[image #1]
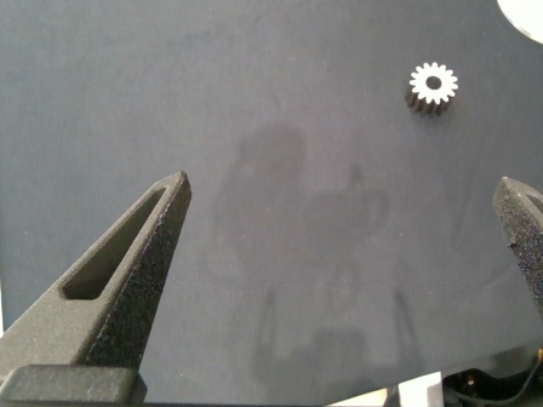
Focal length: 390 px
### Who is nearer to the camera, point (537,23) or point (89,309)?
point (89,309)

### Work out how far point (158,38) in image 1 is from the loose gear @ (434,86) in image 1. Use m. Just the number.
0.285

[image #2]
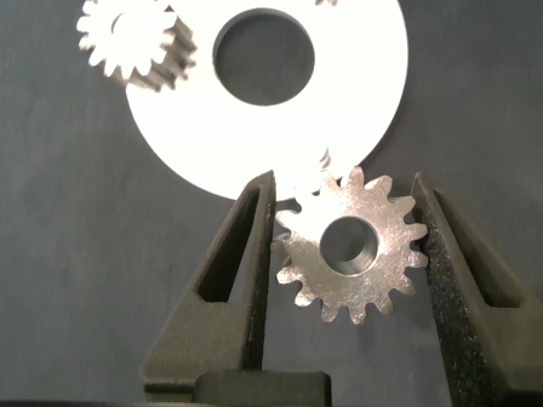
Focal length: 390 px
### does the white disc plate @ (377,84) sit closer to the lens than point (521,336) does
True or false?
false

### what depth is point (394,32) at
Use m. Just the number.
0.190

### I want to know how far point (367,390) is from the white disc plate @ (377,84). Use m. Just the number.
0.155

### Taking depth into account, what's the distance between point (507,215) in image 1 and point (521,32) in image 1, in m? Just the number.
0.358

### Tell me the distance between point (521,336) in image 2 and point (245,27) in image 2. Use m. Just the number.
0.187

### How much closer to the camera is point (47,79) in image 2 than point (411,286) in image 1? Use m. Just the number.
0.107

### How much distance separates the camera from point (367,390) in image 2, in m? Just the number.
0.196

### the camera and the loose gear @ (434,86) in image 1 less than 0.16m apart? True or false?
false

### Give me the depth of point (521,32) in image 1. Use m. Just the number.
0.367

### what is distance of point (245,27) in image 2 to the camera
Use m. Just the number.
0.202

